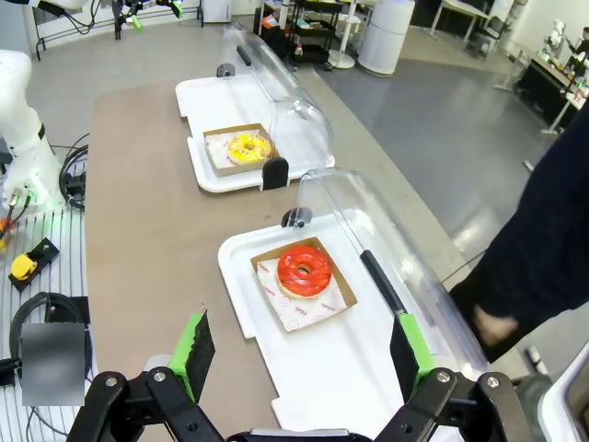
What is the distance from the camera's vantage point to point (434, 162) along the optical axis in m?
2.385

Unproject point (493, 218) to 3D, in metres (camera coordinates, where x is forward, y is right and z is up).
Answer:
(2.117, 1.437, 0.068)

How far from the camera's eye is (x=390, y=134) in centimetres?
249.5

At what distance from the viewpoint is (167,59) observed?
8.819 ft

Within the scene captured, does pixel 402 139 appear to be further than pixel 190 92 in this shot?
Yes

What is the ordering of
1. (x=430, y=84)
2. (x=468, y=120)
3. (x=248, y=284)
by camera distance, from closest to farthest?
(x=248, y=284), (x=468, y=120), (x=430, y=84)

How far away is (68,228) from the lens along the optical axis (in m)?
0.717

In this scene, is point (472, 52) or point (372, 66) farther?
point (472, 52)

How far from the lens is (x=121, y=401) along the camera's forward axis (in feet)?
0.264

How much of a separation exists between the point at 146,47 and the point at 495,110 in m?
3.951

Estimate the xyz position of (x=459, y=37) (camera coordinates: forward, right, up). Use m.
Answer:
(4.876, 3.017, 3.487)

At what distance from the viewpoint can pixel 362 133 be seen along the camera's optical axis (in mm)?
2375

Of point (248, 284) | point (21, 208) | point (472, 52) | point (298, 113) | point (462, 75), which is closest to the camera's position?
point (248, 284)

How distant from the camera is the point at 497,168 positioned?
99.69 inches

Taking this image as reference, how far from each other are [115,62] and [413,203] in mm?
2915

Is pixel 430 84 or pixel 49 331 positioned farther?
pixel 430 84

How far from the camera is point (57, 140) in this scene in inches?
73.92

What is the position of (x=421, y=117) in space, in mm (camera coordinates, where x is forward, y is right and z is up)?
(2765, 1153, 1002)

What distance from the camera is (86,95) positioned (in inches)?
87.91

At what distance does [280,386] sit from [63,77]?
334.9cm

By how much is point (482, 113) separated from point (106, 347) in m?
3.860

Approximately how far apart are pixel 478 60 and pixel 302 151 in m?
5.372

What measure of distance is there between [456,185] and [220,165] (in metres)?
2.083
